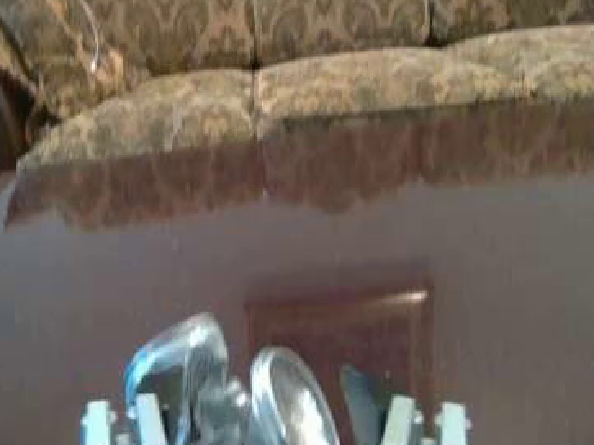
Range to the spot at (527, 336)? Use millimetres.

~323 mm

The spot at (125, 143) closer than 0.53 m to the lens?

no

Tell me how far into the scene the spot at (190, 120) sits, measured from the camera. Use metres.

~1.113 m

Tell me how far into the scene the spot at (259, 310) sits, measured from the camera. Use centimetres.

~36.5 cm

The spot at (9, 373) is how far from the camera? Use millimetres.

~317 mm

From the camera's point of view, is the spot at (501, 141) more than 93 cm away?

no

